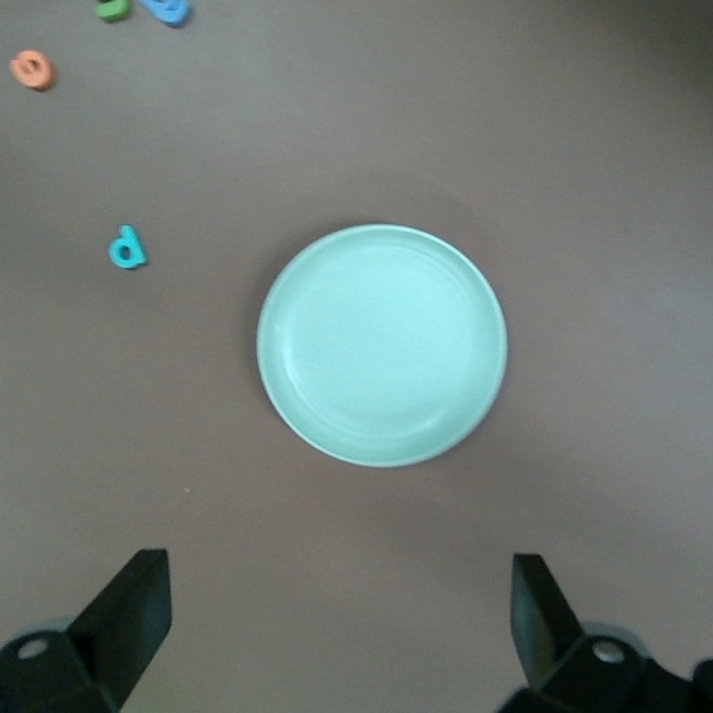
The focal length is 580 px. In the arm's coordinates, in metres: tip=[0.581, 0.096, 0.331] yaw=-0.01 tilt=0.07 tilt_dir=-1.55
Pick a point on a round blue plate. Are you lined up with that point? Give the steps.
Round blue plate: pixel (382, 337)
Where the gripper would land: (366, 352)
Offset right in the image ≈ 0.013 m
Offset up in the image ≈ 0.013 m
Image right, in the arm's axes = (cos(yaw), sin(yaw)) = (cos(-0.01), sin(-0.01)) = (1.000, -0.010)
Image up, in the arm's axes = (-sin(yaw), cos(yaw)) = (0.010, 1.000)
Move = offset right × image right + offset up × image up = 0.013 × (1.000, -0.010) + 0.013 × (0.010, 1.000) = (0.013, 0.013) m
Target = tip + move = (0.581, 0.096) + (0.013, 0.013) = (0.594, 0.109) m
Distance to move = √(0.013² + 0.013²) = 0.018 m
Lined up (within 0.02 m)? 0.018 < 0.02, so yes
